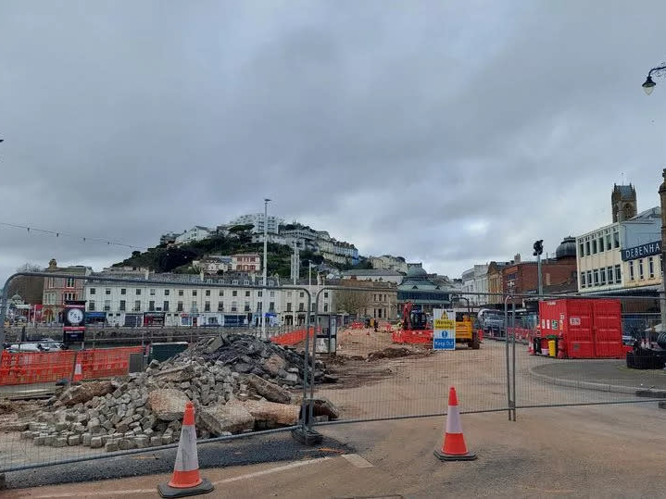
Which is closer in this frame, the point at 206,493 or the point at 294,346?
the point at 206,493

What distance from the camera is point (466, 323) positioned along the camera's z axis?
111 ft

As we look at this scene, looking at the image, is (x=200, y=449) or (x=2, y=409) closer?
(x=200, y=449)

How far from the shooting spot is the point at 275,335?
29.9 metres

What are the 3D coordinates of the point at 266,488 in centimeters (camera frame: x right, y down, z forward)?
(-75, 268, 583)

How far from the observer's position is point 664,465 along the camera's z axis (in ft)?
21.4

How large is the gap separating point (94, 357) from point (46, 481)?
44.7 ft

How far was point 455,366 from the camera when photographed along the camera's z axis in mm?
22171

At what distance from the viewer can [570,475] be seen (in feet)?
20.3

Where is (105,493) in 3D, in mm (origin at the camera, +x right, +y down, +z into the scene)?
(-2479, 2665, 5710)

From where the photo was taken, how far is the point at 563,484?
585cm

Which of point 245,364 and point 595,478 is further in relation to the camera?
point 245,364

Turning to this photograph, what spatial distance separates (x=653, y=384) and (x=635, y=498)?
9.85 metres

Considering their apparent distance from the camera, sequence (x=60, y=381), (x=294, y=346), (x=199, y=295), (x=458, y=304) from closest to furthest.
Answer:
1. (x=199, y=295)
2. (x=60, y=381)
3. (x=294, y=346)
4. (x=458, y=304)

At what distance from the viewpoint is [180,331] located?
36.9 ft

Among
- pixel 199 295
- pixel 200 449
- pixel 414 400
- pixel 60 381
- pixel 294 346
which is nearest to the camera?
pixel 200 449

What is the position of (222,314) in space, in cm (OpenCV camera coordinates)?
(-266, 157, 1257)

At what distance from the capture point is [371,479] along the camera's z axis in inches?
243

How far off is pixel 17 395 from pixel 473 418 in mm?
13094

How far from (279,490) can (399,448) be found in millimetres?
2426

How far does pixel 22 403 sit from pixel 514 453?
13.0 meters

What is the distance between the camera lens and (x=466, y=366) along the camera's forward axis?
21.8 meters

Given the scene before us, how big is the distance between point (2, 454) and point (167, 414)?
101 inches
